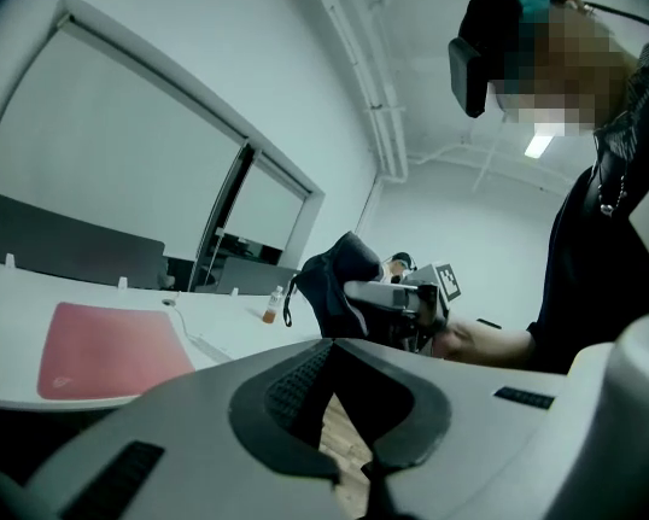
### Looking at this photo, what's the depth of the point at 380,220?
About 2596 mm.

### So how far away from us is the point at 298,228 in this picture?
Around 1676 mm.

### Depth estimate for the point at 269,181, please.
It's about 1280 mm away.

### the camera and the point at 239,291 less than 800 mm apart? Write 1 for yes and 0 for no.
0

